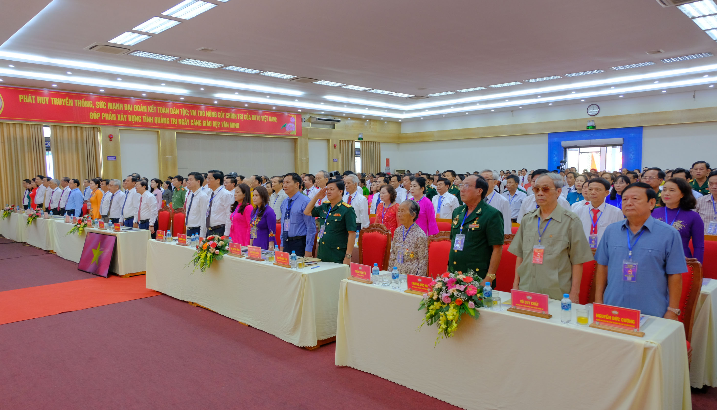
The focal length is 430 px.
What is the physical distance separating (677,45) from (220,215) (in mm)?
9161

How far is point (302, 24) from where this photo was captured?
23.0 ft

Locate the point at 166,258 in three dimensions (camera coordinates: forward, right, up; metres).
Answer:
(5.22, -2.33, -0.65)

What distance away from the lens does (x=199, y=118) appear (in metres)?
13.8

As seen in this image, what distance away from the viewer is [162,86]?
1154cm

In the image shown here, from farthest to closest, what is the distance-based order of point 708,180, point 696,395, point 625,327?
point 708,180
point 696,395
point 625,327

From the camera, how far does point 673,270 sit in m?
2.28

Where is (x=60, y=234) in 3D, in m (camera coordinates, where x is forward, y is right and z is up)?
(7.88, -5.48, -0.54)

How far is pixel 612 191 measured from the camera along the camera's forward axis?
493cm

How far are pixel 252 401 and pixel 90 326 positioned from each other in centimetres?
251

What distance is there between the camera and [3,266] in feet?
23.8

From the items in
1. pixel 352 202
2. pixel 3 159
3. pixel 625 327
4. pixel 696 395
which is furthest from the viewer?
pixel 3 159

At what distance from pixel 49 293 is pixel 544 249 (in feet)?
19.6

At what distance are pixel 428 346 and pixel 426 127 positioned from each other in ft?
57.5

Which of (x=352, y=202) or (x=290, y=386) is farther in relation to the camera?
(x=352, y=202)

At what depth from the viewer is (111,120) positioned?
12055 millimetres

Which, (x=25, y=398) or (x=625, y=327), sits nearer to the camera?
(x=625, y=327)

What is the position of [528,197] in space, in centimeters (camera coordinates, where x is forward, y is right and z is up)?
(607, 241, 11)

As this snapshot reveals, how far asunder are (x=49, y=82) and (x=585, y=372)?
40.8 feet

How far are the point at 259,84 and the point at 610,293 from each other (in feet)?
36.3

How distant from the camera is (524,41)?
811 cm

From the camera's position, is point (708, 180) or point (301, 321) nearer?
point (301, 321)

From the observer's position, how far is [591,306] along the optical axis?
7.20 feet
